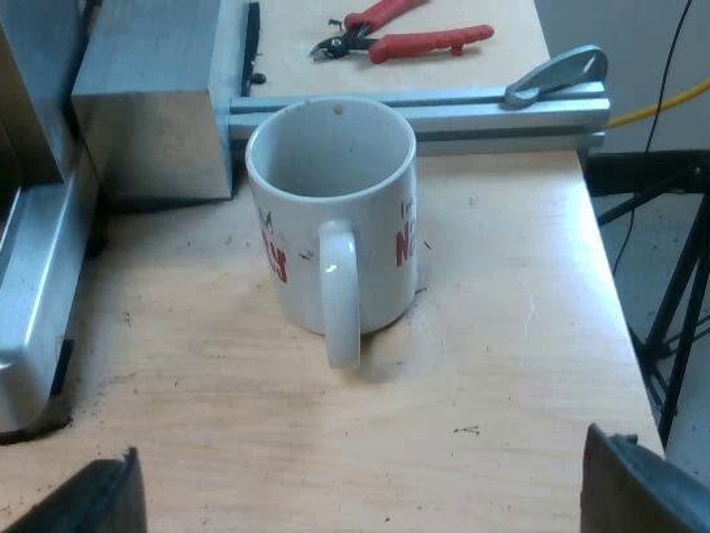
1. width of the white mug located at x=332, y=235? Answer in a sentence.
From the image, the width of the white mug located at x=332, y=235 is estimated at 7.6 centimeters.
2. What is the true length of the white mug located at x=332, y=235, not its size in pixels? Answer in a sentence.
At its longest, the white mug located at x=332, y=235 measures roughly 14.0 centimeters.
